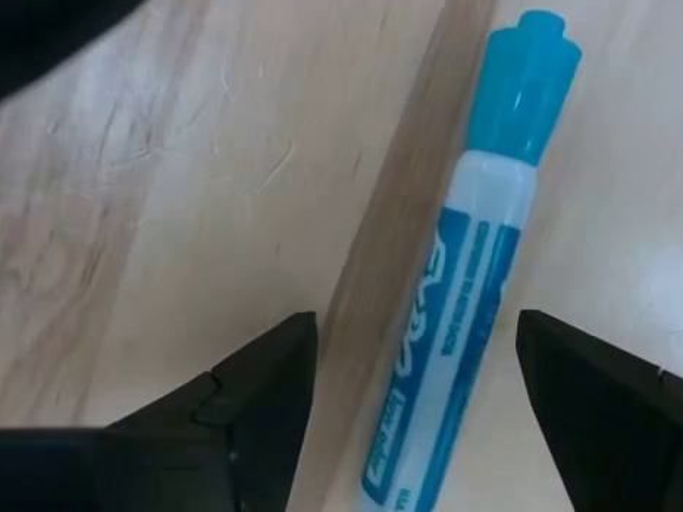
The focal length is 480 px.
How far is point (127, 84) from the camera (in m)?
0.089
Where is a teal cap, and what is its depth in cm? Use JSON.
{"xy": [522, 94], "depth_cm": 8.7}
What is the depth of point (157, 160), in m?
0.092
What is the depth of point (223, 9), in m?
0.089
